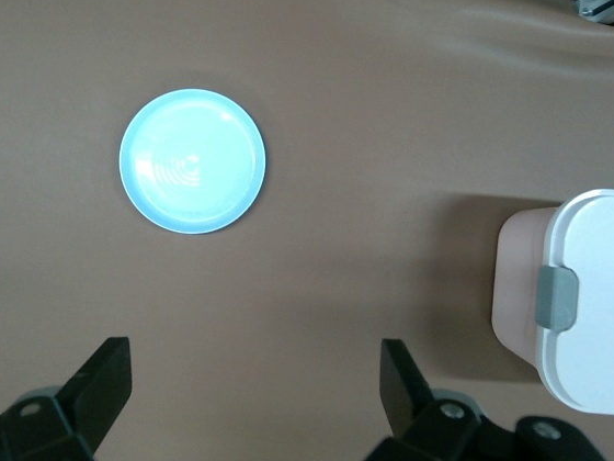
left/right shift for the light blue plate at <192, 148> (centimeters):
10.7 to the left
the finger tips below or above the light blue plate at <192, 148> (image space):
below
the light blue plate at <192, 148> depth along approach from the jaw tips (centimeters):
40.1
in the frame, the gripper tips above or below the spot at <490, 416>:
above
